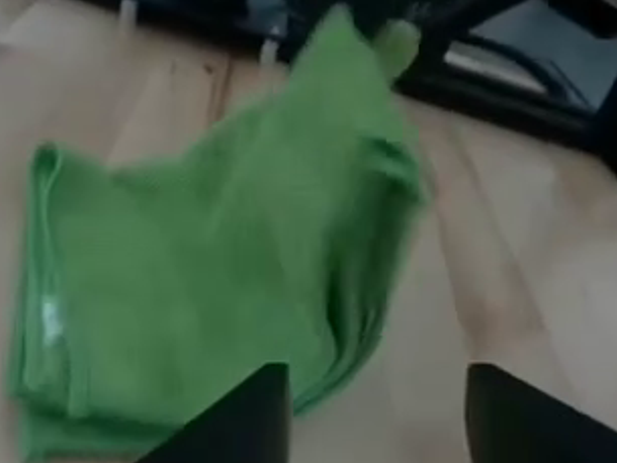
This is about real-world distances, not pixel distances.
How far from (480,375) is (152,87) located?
36.2 cm

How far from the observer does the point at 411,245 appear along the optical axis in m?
0.356

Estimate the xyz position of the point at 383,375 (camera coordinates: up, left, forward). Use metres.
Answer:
(-0.058, -0.030, 0.261)

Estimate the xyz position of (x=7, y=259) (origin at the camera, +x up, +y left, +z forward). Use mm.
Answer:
(-11, 115, 252)

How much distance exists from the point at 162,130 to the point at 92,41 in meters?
0.118

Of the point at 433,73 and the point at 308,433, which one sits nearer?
the point at 308,433

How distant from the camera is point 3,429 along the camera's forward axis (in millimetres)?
192

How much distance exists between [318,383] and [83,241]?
0.108m

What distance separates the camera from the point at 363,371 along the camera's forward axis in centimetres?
26.0

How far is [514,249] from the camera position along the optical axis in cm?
38.9

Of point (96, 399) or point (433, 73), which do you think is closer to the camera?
point (96, 399)

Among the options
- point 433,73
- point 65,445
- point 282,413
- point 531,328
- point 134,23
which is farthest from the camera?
point 433,73

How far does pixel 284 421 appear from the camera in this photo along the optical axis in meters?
0.096

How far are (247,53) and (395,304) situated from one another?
11.26 inches

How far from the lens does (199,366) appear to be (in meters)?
0.223

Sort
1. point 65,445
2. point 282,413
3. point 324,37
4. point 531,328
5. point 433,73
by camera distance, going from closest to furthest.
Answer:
point 282,413, point 65,445, point 324,37, point 531,328, point 433,73

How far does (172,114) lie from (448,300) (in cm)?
19.6

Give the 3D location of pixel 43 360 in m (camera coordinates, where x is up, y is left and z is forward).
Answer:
(-0.041, 0.083, 0.205)

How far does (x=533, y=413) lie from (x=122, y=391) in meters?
0.152

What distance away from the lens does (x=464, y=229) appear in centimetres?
39.0

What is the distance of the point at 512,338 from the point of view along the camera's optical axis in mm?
311

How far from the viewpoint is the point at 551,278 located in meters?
0.375

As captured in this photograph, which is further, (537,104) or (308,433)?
(537,104)
